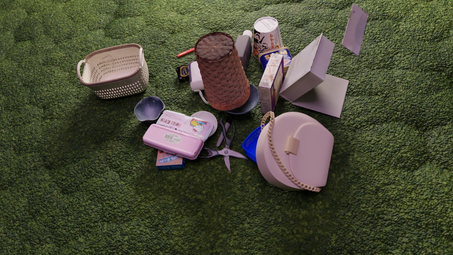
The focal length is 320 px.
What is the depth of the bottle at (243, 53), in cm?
122.7
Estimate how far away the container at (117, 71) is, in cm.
123.3
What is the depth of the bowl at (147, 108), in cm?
115.2
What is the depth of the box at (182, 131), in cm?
104.9
